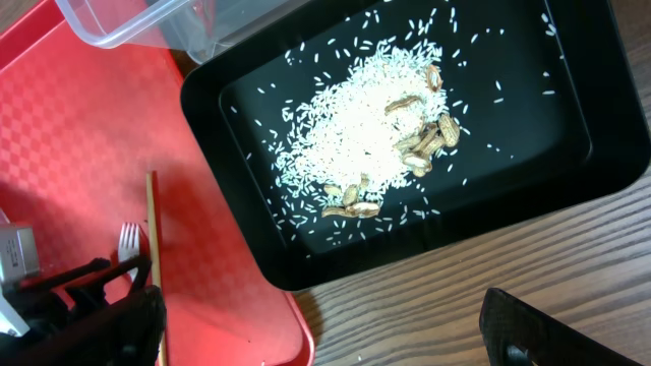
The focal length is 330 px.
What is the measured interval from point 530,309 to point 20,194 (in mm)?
467

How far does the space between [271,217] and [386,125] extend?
0.418ft

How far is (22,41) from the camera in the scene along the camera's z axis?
0.996 feet

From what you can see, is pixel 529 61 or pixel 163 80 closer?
pixel 529 61

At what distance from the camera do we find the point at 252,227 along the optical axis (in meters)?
0.271

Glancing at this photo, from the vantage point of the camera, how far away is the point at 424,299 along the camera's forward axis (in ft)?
0.932

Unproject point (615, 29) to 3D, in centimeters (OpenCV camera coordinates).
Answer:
(16.3, -8.4, 18.2)

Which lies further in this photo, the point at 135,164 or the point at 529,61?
the point at 135,164

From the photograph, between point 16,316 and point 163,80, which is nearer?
point 16,316

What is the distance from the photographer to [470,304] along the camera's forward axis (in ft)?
0.906

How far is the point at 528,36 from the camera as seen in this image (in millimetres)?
223

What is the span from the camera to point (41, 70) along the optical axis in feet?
1.027

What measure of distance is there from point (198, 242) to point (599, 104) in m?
0.335

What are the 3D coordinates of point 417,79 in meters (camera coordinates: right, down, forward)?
(0.070, -0.075, 0.241)

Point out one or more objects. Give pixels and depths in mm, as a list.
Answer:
- tray floor [92,132]: 316 mm

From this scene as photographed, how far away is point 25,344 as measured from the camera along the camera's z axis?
22.8 centimetres

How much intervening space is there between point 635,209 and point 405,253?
0.545 ft

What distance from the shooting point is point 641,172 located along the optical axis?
193 mm
